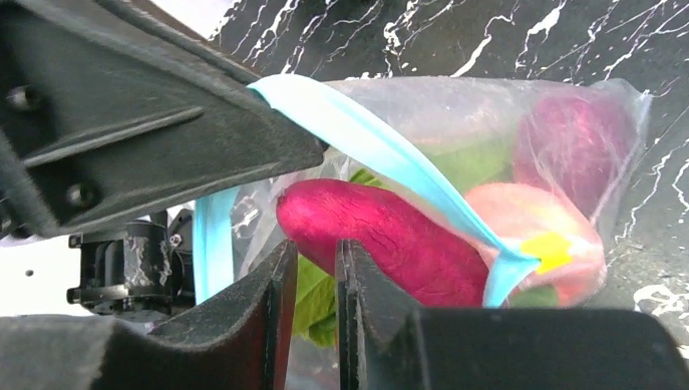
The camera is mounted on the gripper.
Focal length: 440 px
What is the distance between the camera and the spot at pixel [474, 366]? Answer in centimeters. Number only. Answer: 3.4
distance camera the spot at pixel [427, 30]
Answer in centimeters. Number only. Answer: 42.4
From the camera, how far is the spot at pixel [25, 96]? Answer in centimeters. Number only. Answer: 11.4
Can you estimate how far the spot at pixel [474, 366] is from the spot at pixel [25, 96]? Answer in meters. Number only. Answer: 0.131
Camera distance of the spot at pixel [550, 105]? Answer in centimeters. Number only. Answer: 35.2
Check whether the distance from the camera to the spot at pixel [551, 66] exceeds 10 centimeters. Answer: yes
